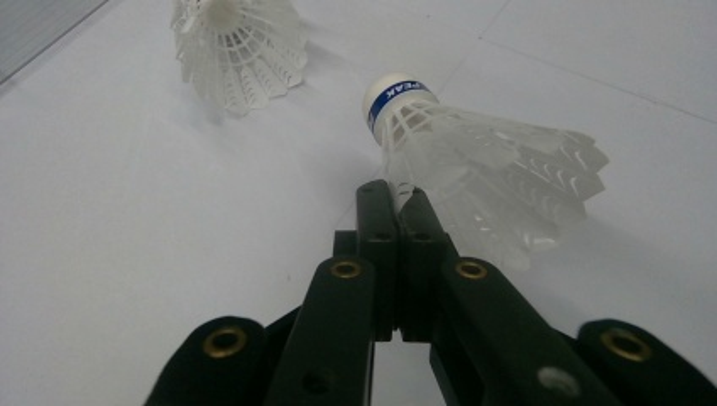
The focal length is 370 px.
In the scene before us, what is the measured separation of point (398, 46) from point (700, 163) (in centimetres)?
15.3

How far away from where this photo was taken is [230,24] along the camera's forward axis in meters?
0.229

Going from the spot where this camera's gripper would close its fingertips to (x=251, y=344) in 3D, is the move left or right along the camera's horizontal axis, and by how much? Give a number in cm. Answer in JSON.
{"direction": "left", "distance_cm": 2.5}

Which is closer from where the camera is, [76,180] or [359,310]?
[359,310]

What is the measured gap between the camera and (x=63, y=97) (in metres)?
0.228

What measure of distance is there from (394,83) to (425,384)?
11.3 cm

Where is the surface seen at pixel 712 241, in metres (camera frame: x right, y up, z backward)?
(0.141, -0.015, -0.145)

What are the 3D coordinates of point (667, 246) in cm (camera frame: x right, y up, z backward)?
(12.4, -1.7, -14.6)

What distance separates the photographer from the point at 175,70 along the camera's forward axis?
225mm

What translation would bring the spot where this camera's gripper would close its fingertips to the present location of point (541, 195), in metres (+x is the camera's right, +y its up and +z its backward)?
(0.059, 0.009, -0.023)

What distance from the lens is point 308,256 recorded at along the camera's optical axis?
6.42 inches

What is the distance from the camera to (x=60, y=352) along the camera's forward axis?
159 millimetres

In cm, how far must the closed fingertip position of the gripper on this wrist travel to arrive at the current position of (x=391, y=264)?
3.3

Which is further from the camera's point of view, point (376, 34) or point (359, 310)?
point (376, 34)

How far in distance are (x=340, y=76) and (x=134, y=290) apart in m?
0.149

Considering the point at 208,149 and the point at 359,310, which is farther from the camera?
the point at 208,149

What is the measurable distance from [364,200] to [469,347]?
48mm

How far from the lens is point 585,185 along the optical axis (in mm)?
142

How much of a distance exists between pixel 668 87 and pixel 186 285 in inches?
9.65

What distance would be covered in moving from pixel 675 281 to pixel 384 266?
132 mm

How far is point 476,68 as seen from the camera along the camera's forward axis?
0.639ft

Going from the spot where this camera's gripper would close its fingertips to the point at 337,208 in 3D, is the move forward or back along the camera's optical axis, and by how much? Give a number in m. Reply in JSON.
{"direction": "forward", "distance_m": 0.059}

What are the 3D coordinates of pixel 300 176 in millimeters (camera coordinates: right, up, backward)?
(-28, 13, -181)

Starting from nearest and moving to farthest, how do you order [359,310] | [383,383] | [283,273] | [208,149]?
[359,310], [383,383], [283,273], [208,149]

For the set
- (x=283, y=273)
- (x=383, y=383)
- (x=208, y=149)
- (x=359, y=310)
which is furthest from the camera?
(x=208, y=149)

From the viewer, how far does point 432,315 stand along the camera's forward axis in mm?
80

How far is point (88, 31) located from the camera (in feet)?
0.830
